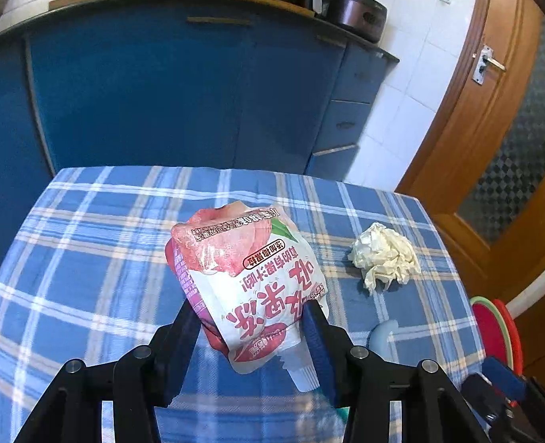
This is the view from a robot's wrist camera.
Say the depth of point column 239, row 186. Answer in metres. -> Maybe 0.275m.
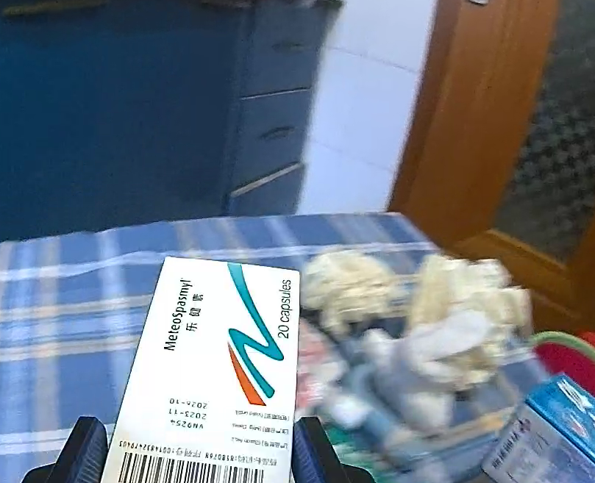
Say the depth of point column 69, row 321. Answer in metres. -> Maybe 0.261m.
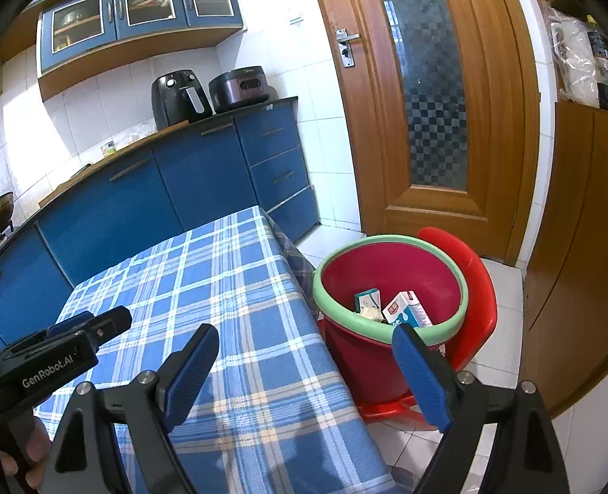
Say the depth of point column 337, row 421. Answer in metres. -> Maybe 0.159m.
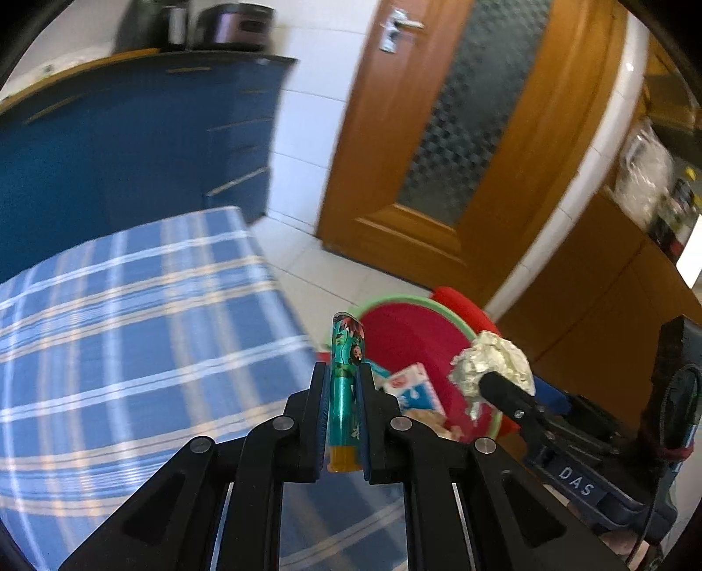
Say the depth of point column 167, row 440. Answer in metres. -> Maybe 0.137m.
